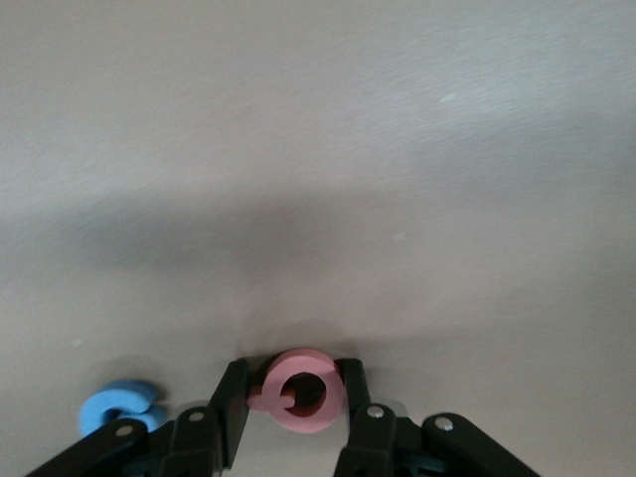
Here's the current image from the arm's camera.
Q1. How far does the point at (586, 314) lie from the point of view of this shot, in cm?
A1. I'd estimate 15 centimeters.

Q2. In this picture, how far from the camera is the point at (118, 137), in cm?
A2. Roughly 14 centimeters from the viewpoint.

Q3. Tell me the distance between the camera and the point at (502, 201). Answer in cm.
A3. Somewhere near 14 centimeters.

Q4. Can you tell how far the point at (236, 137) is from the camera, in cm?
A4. The point at (236, 137) sits about 14 centimeters away.

